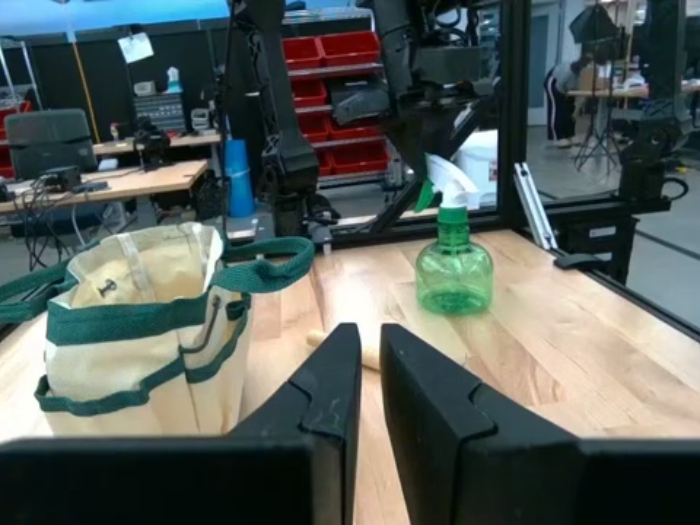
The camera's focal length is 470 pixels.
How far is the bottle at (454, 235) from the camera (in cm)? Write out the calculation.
Real size ≈ 16.0 cm
Endpoints: (454, 165), (454, 314)
Size in pixels = 314 - 165 = 149 px
Depth = focal length × real size / size in pixels = 470 × 16.0 / 149 = 50.5 cm
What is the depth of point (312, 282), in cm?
64.2
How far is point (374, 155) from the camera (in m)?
4.588
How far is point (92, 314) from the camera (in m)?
0.249
